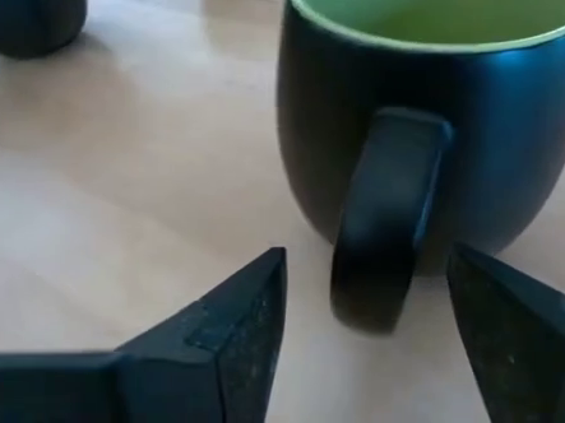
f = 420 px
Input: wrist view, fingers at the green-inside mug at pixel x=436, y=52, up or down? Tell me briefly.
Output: That's a move up.
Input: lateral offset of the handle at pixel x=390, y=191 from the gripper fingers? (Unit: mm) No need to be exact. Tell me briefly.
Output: Best guess: 3 mm right.
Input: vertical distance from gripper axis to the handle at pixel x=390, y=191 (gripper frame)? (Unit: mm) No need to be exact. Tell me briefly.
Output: You need 24 mm up.
